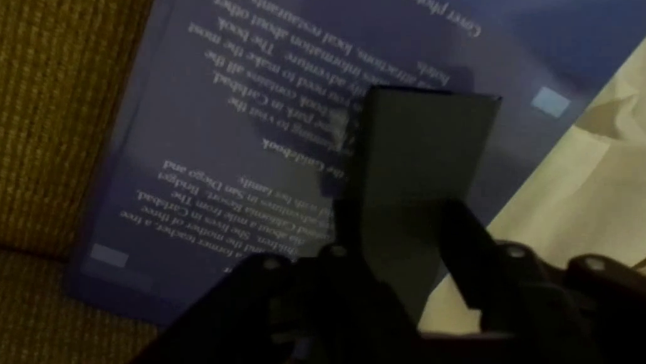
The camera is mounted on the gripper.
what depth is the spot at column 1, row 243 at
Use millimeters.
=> About 212 millimeters.
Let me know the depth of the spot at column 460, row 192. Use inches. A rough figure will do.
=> About 7 inches.
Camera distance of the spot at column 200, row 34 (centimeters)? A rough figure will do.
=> About 15 centimeters.
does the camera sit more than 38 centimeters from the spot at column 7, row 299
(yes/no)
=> No.
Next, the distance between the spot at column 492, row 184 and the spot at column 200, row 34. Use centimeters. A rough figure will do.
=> About 12 centimeters.
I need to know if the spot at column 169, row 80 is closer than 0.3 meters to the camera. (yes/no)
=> Yes.
